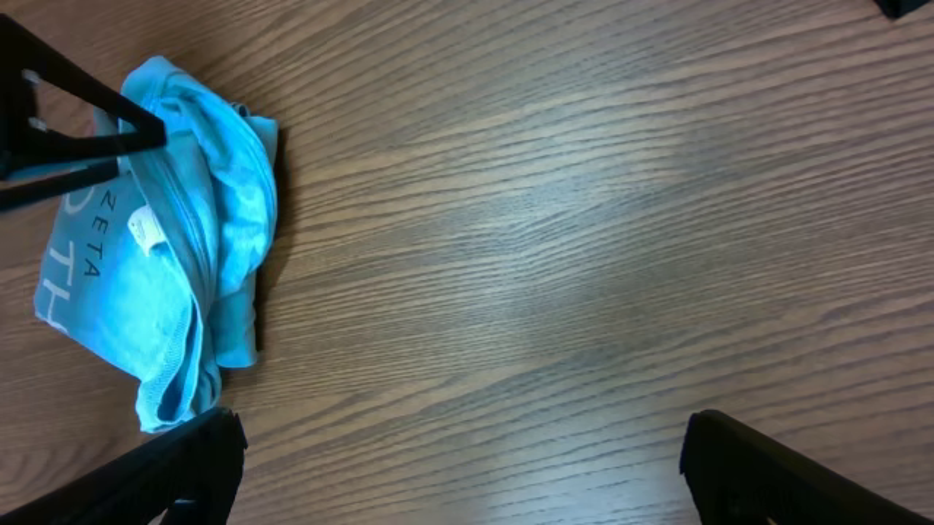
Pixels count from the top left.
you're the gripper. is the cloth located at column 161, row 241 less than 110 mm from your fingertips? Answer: No.
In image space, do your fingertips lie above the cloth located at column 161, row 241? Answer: No.
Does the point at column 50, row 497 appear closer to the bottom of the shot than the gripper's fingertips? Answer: Yes.
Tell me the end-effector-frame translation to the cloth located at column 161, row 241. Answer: Left by 191 mm, down by 41 mm, forward by 201 mm.
